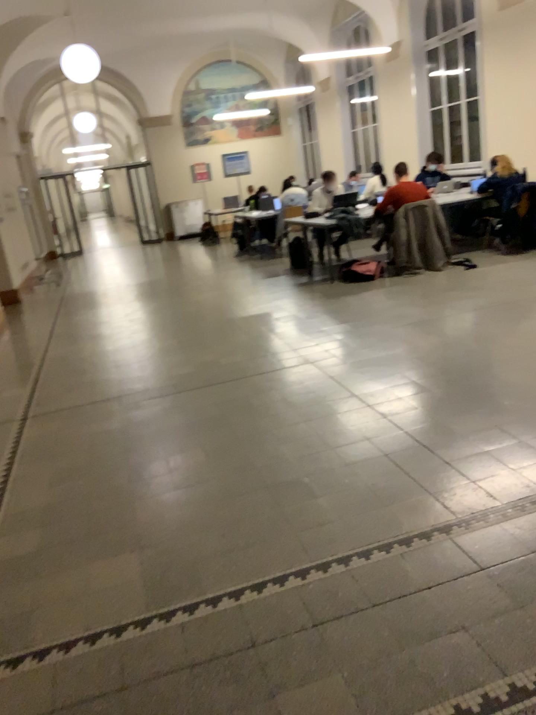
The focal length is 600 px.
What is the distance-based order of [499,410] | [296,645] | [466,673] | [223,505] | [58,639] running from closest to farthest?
[466,673] → [296,645] → [58,639] → [223,505] → [499,410]

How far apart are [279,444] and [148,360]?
2148 mm

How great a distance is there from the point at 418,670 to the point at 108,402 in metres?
2.99

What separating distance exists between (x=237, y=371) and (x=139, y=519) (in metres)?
1.93

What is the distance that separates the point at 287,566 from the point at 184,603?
0.38 meters

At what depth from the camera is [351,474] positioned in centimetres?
274

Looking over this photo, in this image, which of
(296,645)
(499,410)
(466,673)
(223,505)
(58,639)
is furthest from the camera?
(499,410)

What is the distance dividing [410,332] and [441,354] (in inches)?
24.5

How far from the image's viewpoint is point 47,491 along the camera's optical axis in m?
3.01

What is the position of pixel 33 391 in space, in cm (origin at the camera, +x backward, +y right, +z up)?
(-463, -180, -32)

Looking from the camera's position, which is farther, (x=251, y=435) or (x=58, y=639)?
(x=251, y=435)

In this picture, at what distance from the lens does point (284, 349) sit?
475 cm

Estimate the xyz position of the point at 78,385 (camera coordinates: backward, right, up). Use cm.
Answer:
(-461, -145, -28)

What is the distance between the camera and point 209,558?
2.27 m

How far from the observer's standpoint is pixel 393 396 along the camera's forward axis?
3537mm

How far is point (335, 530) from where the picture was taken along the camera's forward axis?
91.7 inches

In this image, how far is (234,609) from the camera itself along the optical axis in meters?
1.98

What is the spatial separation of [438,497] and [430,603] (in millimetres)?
634

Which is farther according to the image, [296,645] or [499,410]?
[499,410]

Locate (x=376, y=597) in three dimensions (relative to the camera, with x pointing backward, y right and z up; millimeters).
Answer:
(-1938, 357, -803)

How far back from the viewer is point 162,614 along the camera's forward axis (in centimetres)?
200

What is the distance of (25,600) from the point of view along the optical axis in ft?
7.13
